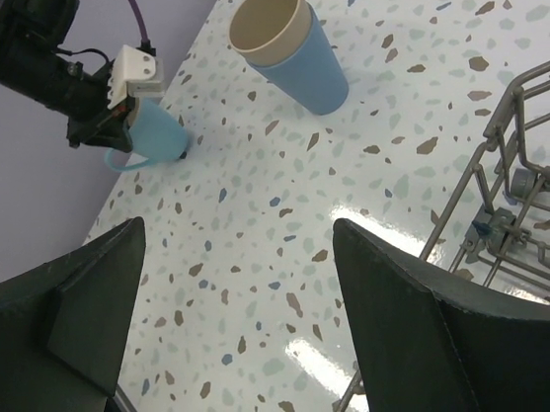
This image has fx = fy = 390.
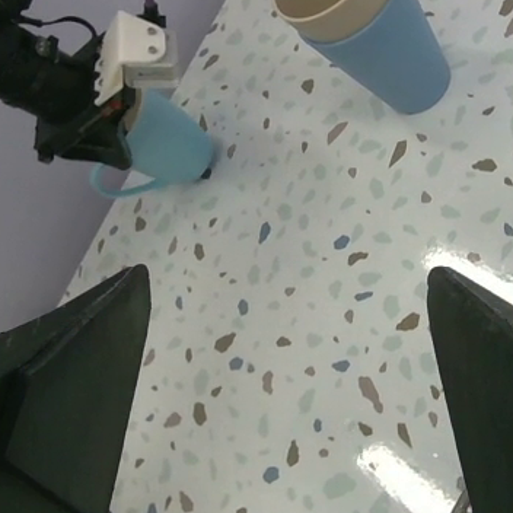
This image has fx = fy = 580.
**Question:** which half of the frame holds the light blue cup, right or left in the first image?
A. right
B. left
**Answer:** B.

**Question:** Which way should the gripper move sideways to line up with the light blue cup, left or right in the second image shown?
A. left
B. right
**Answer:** A.

